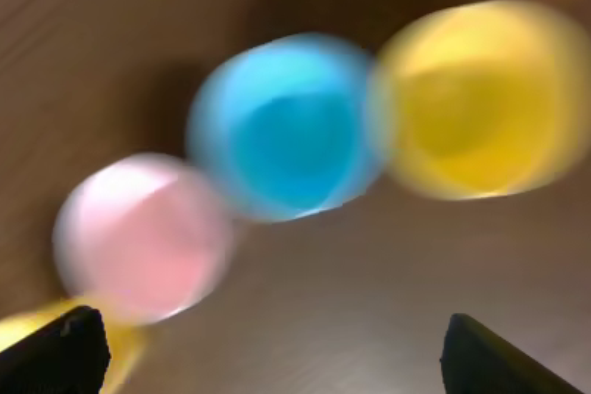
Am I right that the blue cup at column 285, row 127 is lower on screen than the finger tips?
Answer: no
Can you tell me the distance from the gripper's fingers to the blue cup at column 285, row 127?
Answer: about 13.8 centimetres
